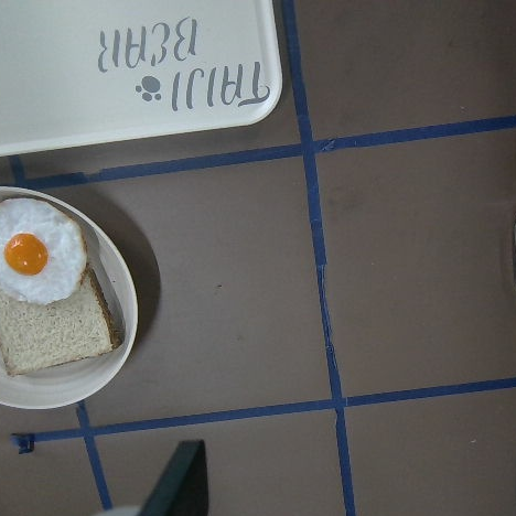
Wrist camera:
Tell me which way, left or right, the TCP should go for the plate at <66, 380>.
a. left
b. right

a

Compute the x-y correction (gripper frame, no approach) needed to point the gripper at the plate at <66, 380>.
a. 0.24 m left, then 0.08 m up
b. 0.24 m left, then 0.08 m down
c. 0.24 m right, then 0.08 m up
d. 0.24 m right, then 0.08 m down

b

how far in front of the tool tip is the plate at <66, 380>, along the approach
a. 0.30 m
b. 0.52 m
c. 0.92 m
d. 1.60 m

a

